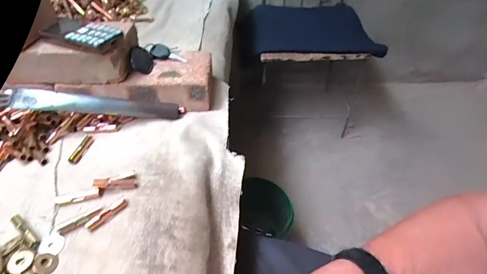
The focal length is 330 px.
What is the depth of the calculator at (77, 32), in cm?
45.0
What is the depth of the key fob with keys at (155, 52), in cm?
50.7
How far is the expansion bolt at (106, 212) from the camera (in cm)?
34.7
